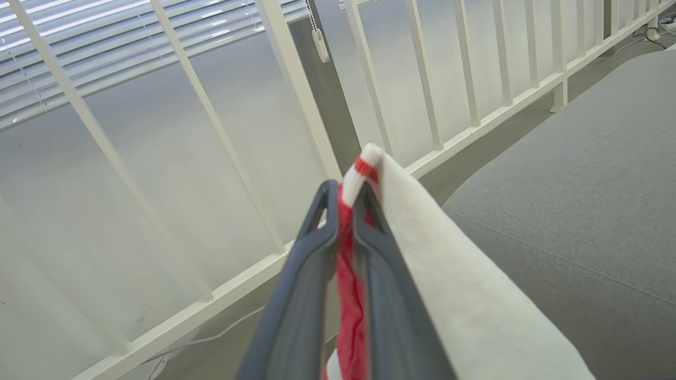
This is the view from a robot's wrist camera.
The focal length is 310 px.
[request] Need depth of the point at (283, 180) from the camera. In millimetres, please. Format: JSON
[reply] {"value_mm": 1012}
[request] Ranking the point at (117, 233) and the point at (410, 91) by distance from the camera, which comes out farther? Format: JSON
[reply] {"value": "point at (410, 91)"}
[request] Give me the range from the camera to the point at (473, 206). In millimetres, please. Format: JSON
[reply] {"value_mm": 608}
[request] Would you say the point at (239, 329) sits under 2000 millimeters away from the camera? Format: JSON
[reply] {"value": true}
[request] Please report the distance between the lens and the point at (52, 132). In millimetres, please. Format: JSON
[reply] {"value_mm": 664}
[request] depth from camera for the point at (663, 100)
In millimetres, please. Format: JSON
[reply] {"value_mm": 632}
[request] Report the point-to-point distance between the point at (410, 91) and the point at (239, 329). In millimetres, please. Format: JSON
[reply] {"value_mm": 1016}
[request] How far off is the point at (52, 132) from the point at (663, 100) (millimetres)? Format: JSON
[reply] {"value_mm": 1380}
